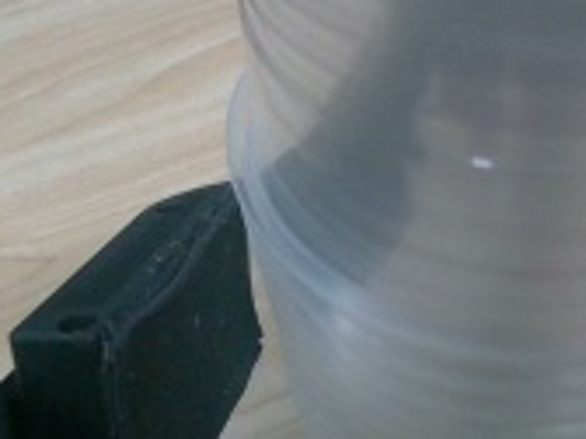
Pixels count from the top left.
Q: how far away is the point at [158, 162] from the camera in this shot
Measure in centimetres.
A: 23.7
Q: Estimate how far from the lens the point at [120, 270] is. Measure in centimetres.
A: 8.5
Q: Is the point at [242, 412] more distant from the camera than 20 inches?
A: no
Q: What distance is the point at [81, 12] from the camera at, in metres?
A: 0.297
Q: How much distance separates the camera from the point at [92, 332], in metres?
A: 0.073
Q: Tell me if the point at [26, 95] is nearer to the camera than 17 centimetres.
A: no
